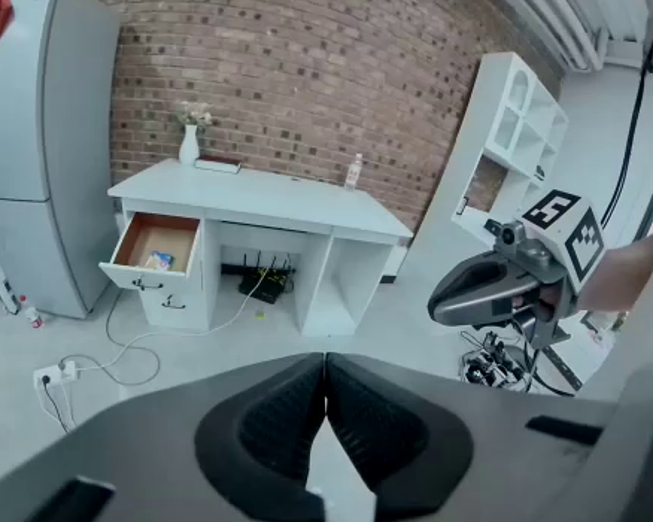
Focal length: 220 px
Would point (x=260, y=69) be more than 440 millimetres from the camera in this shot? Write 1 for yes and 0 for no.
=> 1
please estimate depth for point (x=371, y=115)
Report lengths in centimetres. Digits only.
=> 128.1
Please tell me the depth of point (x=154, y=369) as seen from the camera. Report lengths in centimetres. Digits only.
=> 90.1
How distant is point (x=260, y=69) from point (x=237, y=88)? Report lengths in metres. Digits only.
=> 0.167
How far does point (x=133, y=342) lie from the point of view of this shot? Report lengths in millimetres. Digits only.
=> 960
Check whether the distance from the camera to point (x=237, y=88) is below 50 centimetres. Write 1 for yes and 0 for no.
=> 0
